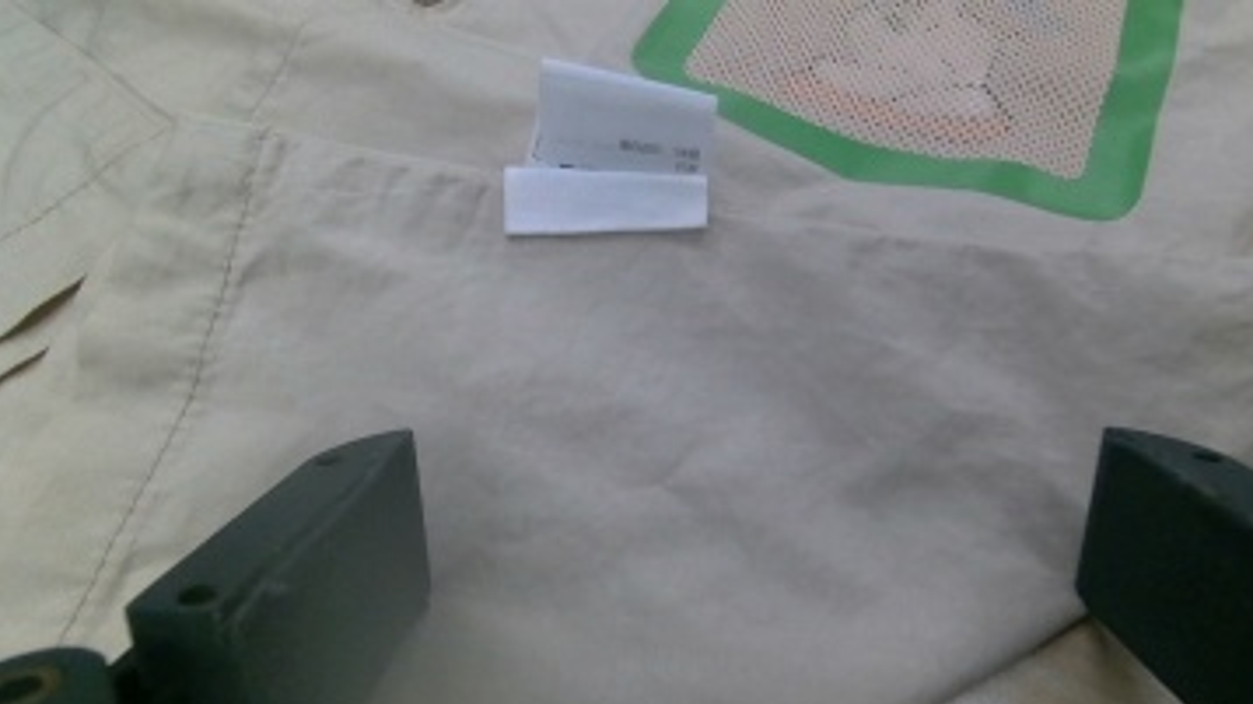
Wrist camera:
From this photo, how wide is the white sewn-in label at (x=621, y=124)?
14 mm
